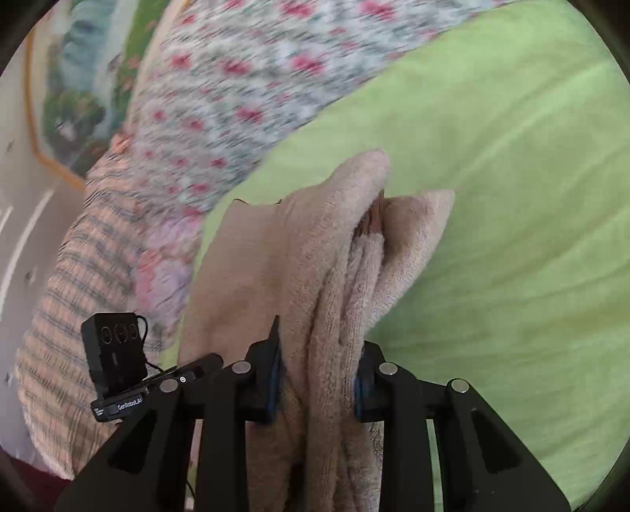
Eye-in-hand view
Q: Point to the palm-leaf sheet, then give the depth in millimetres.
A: I can't spot any palm-leaf sheet.
Q: how far apart point (441, 277) and the green sheet at (512, 221)
No need to be exact. Answer in a sentence.
A: It comes to 68 mm.
Q: Estimate the camera's range to point (317, 280). No need to be exact. Tell me briefly.
A: 106 mm.
